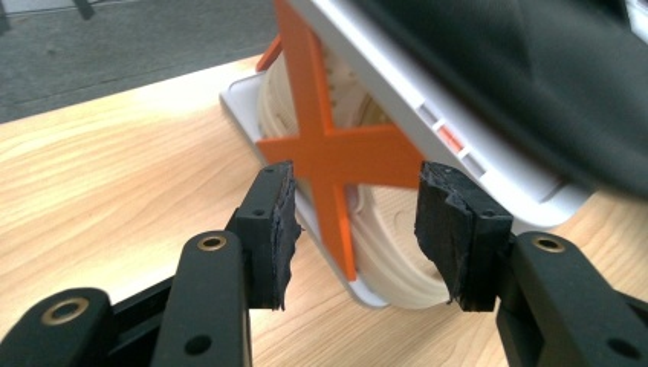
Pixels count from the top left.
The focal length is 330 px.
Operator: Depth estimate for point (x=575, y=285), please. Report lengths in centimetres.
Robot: Estimated at 6 centimetres.
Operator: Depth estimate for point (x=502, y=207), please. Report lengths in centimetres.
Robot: Estimated at 8 centimetres.
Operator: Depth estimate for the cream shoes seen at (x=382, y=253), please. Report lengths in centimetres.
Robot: Estimated at 22 centimetres.
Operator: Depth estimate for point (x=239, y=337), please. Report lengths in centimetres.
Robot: Estimated at 5 centimetres.
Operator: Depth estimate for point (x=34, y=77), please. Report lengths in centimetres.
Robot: Estimated at 103 centimetres.
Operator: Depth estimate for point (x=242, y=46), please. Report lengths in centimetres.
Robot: Estimated at 129 centimetres.
